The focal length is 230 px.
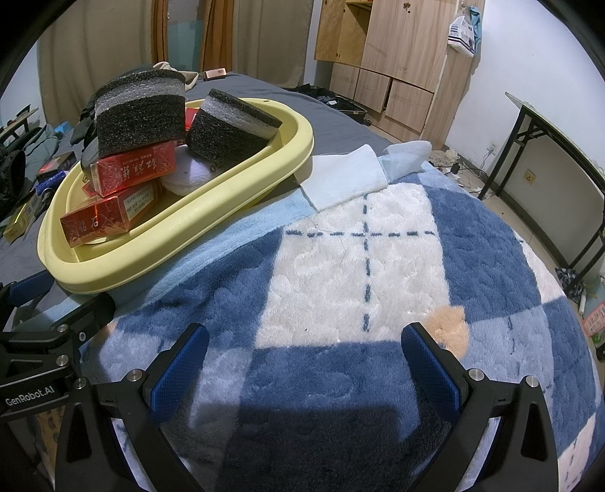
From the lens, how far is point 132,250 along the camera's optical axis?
4.28 inches

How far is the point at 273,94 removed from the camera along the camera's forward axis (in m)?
0.35

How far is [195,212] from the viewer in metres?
0.13

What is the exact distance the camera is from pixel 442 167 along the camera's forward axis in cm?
152.7

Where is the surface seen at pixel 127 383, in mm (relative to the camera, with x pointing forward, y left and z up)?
(51, 57, -41)

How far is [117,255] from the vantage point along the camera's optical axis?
0.10 m

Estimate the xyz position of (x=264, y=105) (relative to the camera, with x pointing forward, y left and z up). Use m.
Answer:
(0.253, 0.052, 0.192)

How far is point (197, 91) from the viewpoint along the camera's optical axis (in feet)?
1.29

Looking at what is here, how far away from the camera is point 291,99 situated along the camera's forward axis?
1.106 ft

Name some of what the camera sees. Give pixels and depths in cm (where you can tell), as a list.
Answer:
- table (572,146)
- wardrobe (397,57)
- folded light-blue cloth (348,174): 17.1 cm
- pale yellow basin (159,250): 11.6 cm

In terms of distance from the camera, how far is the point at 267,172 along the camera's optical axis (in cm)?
16.2
